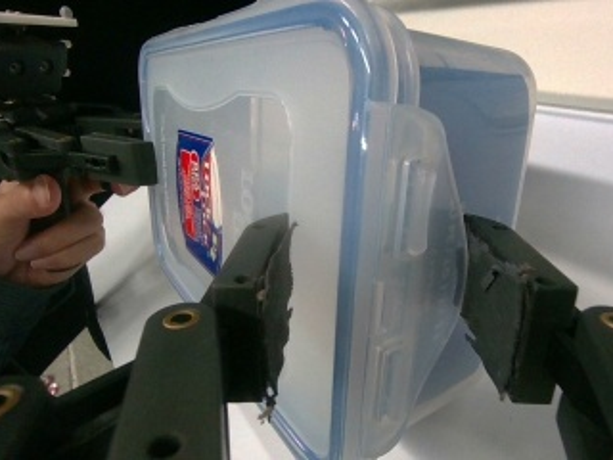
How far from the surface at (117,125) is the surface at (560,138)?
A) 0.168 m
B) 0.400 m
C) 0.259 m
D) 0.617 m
C)
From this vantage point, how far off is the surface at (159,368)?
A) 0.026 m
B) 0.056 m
B)
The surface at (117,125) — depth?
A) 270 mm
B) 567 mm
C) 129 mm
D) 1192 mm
A)
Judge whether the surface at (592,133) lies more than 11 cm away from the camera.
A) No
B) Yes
B)
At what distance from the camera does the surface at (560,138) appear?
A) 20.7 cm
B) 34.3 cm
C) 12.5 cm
A)
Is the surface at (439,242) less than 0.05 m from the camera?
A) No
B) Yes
A)
